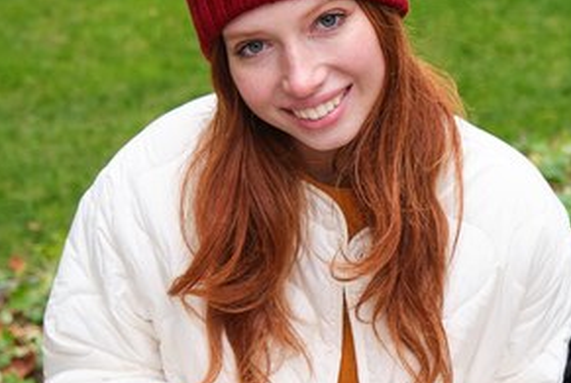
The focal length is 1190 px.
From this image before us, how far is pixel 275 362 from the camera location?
179 cm

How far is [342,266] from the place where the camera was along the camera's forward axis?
1784mm

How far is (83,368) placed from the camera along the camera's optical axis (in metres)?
1.82

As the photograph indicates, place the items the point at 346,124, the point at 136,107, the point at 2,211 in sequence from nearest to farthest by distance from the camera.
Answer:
1. the point at 346,124
2. the point at 2,211
3. the point at 136,107

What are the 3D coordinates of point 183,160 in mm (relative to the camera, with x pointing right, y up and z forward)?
(-157, 48, 1845)

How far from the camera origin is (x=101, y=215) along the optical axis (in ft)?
6.00

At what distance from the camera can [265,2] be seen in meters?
1.65

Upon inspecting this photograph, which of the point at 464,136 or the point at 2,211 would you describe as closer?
the point at 464,136

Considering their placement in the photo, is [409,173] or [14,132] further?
[14,132]

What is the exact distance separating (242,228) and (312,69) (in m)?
0.26

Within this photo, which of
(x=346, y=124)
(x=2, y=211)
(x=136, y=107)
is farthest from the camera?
(x=136, y=107)

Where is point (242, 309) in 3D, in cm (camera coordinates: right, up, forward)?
(-6, -17, 174)

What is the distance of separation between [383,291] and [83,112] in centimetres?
366

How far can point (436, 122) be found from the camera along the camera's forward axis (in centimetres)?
182

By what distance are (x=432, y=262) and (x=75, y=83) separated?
4.01 meters

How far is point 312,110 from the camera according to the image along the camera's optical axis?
5.58 feet

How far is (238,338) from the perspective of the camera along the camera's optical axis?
1.77 metres

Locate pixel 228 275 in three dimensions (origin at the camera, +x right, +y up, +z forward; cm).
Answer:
(-8, -12, 174)

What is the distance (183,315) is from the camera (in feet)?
5.91

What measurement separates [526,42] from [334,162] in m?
4.28

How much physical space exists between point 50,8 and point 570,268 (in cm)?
518

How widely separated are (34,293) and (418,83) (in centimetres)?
198

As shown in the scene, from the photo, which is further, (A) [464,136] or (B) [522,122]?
(B) [522,122]
